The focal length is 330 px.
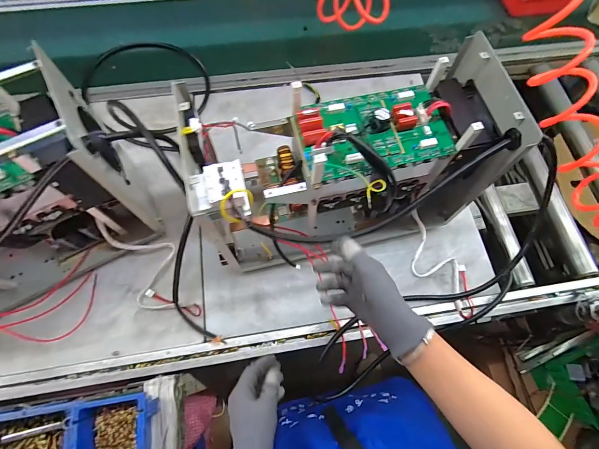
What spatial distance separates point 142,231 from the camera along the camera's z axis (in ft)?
2.177

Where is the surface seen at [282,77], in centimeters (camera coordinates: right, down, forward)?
(-4.2, -37.9, 84.9)

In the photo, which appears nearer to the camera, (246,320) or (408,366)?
(408,366)

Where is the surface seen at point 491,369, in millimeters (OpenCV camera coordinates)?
(615, 465, 1020)

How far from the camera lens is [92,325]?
60.4 centimetres

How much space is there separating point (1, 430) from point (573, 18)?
1.720 metres

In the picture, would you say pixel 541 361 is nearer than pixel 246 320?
No

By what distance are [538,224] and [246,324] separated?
132.0cm

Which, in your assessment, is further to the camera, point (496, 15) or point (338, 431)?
point (496, 15)

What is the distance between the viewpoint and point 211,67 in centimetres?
108.8

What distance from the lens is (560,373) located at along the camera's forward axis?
87.5 centimetres

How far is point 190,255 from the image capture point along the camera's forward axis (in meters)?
0.666

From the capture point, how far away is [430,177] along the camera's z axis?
549 mm

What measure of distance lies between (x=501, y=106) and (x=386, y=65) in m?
0.492

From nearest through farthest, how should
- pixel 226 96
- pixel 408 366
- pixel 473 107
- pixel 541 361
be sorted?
pixel 408 366
pixel 473 107
pixel 226 96
pixel 541 361

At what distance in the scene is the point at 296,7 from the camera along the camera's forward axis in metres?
1.023

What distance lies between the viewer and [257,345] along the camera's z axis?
0.617 meters

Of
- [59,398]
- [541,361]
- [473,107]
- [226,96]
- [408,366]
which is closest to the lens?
[408,366]

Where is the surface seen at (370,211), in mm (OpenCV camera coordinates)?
(145, -27, 662)

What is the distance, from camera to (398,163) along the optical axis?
0.468 metres

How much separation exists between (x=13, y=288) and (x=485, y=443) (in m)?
0.789

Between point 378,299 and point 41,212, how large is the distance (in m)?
0.526

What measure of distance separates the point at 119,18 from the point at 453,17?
40.68 inches
